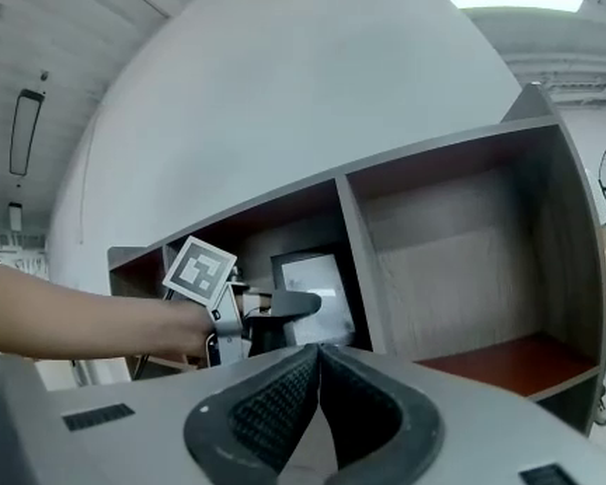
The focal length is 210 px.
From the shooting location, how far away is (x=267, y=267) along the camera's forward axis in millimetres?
395

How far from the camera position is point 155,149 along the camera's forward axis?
2.012 feet

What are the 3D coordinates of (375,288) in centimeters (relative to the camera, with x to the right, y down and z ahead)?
(7.4, 4.7, 20.7)

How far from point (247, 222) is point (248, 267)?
0.124 metres

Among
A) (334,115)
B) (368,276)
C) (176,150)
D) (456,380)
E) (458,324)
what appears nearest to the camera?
(456,380)

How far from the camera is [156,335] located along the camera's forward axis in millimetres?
206

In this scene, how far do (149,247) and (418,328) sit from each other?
1.606 ft

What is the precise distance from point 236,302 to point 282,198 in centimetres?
13.5

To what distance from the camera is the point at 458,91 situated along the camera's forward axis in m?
0.261

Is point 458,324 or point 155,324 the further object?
point 458,324

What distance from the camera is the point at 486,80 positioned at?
0.776 feet

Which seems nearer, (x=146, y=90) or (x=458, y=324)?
(x=458, y=324)

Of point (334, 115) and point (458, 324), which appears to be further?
point (334, 115)

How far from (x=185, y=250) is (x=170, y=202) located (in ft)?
1.360

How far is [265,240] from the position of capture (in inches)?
15.69

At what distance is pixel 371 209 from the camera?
12.57 inches

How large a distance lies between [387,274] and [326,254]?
0.102 metres

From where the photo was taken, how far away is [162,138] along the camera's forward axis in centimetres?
59.9

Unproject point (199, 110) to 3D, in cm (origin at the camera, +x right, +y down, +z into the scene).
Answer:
(-30.1, -37.8, 52.1)

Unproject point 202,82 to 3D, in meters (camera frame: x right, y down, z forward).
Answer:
(-0.319, -0.495, 0.535)

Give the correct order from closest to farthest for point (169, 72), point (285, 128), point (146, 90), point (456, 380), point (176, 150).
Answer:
point (456, 380), point (285, 128), point (176, 150), point (169, 72), point (146, 90)

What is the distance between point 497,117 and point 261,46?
0.578m

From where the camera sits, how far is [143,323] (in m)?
0.202
